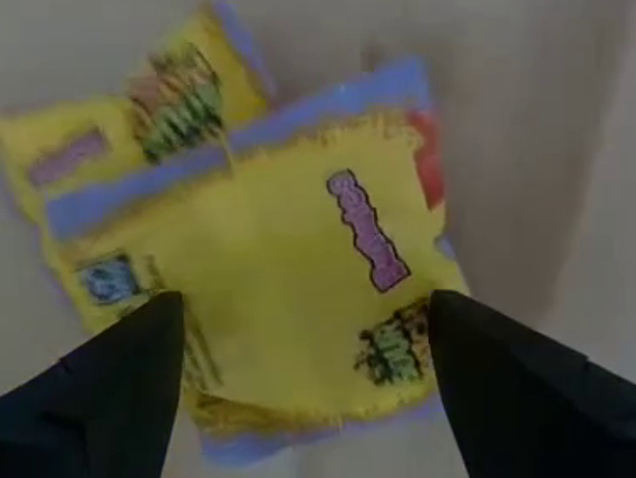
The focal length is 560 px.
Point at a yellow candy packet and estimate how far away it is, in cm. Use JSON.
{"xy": [70, 145], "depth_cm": 11.5}
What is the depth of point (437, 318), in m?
0.098
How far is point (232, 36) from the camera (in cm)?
11.5
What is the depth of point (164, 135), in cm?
11.2
